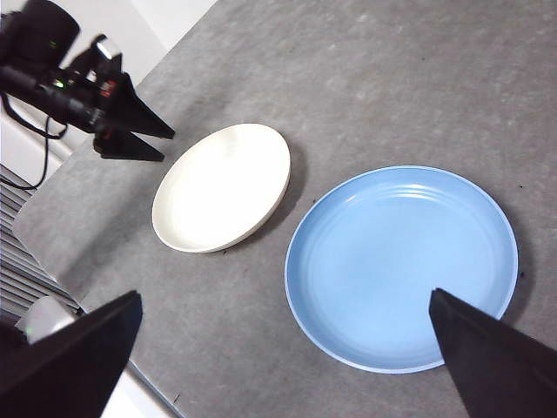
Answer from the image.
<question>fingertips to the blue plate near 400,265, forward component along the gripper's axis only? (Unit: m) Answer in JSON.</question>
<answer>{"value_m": 0.210}</answer>
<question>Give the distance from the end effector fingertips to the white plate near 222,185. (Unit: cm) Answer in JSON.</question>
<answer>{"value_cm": 41.8}</answer>
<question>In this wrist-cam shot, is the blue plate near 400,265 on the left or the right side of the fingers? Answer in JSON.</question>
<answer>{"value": "right"}</answer>
